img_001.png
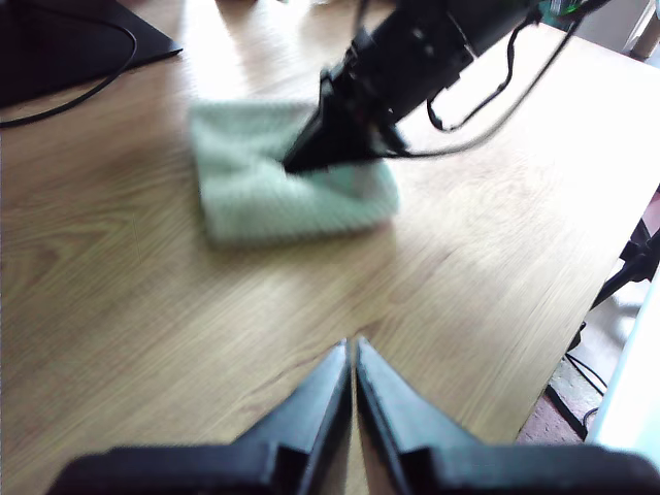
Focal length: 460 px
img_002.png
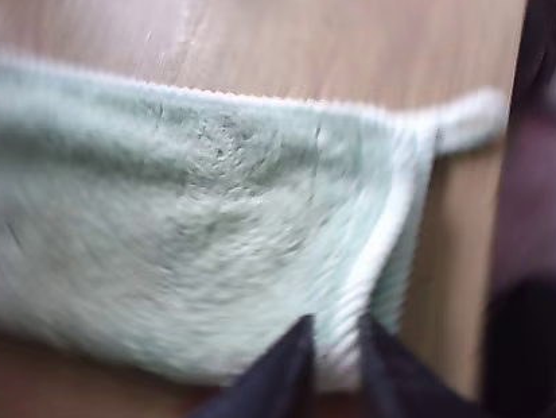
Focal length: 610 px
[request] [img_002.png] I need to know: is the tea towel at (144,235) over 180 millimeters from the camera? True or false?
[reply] true
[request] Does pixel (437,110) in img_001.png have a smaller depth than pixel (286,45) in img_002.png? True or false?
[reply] false
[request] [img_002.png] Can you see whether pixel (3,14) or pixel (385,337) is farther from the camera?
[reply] pixel (3,14)
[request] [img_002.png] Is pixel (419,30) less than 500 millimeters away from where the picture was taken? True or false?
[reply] true
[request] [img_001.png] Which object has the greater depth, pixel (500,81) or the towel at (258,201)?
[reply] pixel (500,81)
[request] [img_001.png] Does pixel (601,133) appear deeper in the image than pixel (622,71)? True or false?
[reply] false
